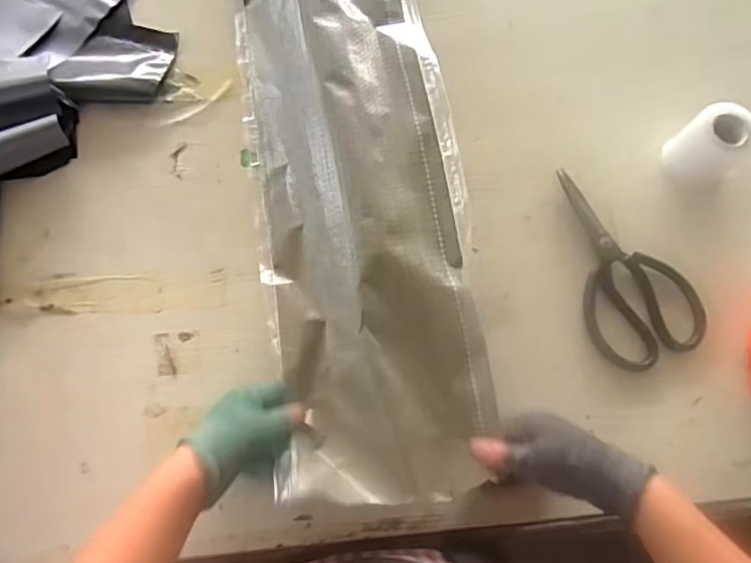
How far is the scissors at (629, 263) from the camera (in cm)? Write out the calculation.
Edge pixels: (558, 182), (705, 312)
Physical size parallel to the image plane ≈ 20.0 cm
Apparent size = √((705 − 558)² + (312 − 182)²) = 196 px
Focal length ≈ 570 px
Distance = focal length × physical size / apparent size = 570 × 20.0 / 196 = 58.2 cm
